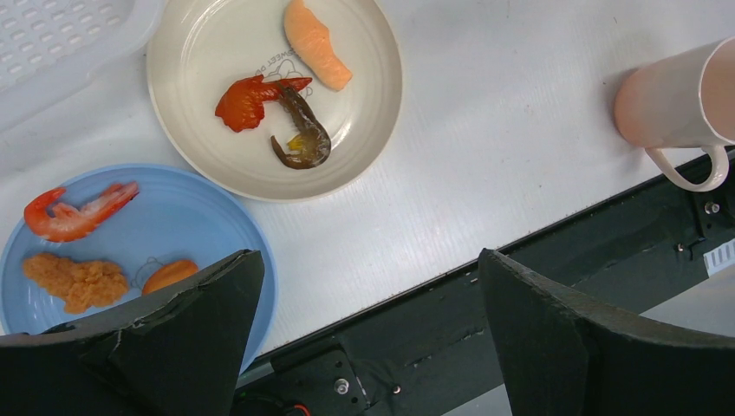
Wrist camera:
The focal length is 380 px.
Would the pink mug get closer to the centre if the camera's view shifted right?
yes
Were the pink mug dragged directly away from the gripper, would it drift left or right in this view?
right
